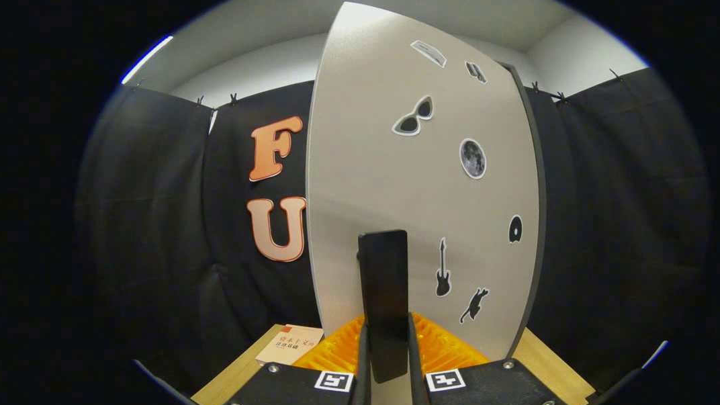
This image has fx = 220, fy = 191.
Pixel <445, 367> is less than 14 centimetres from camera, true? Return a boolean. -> true
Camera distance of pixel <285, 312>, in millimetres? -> 814
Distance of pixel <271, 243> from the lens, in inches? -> 32.9
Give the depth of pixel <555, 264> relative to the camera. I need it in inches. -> 23.1
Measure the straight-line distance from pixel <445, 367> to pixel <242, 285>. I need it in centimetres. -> 103.4
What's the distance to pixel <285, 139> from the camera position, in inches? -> 33.7
